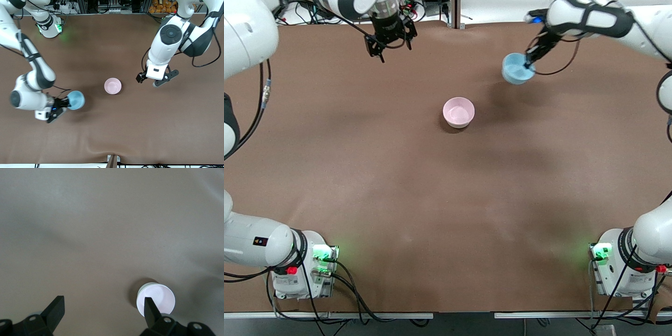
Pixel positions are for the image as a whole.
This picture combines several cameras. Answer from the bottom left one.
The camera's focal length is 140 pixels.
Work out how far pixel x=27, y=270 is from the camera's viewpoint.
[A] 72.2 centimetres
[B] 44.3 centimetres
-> B
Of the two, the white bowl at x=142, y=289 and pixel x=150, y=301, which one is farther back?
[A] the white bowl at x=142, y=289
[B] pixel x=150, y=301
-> A
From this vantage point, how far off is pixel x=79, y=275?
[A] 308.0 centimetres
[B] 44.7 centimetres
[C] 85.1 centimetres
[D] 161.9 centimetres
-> B
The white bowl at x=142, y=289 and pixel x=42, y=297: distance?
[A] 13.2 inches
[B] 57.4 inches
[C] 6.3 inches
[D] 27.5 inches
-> A
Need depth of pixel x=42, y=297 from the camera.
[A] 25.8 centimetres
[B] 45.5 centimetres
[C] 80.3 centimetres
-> B
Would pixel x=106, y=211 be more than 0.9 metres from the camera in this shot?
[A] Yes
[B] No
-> B
